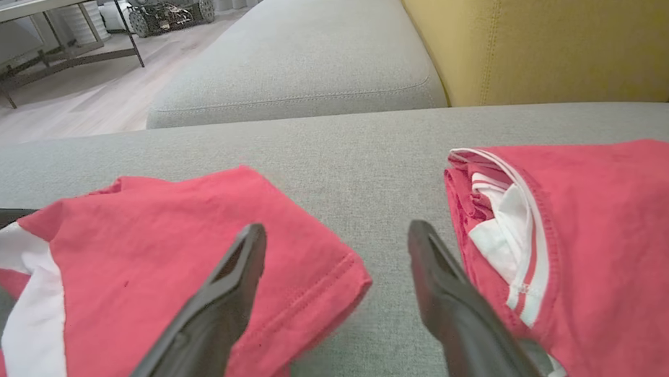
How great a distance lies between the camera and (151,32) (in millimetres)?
2980

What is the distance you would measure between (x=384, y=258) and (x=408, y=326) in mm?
49

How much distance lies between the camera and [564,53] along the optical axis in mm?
488

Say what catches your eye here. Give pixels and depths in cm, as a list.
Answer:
- garment (172, 249): 18.2 cm
- table (43, 3): 170.9 cm
- yellow back cushion (555, 3): 45.5 cm

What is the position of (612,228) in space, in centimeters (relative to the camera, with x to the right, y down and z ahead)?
(15.5, 2.2, 19.5)

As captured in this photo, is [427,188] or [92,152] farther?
[92,152]

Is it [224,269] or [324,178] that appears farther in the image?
[324,178]

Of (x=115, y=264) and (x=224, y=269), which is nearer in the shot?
(x=224, y=269)

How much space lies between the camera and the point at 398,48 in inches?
28.28

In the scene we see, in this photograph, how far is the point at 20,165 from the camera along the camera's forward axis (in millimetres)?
441

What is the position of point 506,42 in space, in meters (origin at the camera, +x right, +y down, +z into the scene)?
(0.238, -0.202, 0.498)

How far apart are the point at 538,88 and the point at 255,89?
1.471ft

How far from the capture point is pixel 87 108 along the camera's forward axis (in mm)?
1701

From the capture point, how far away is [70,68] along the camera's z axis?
240.9cm

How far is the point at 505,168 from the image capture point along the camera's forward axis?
0.23 meters

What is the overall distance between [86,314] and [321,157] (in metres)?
0.23

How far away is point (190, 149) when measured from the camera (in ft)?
1.30

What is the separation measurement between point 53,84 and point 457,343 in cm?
277.0
